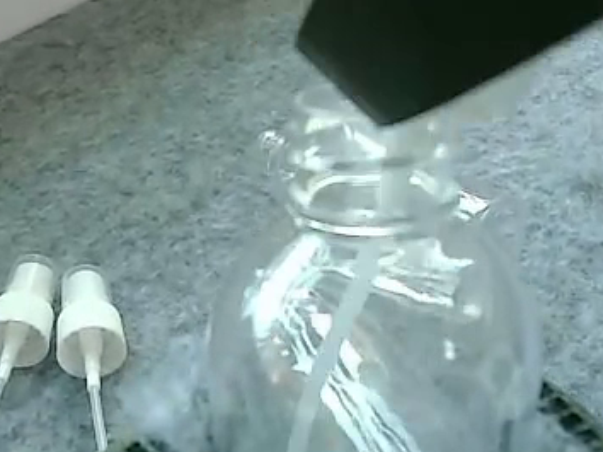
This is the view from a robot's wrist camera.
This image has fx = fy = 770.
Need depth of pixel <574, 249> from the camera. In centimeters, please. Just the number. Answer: 27.9
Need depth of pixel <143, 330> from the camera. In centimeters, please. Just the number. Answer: 27.2
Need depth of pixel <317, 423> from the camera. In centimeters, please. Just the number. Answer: 10.5
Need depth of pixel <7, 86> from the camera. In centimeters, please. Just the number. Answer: 42.5
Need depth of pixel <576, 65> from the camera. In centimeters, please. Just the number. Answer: 37.5
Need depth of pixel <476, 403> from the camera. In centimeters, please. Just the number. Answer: 10.7
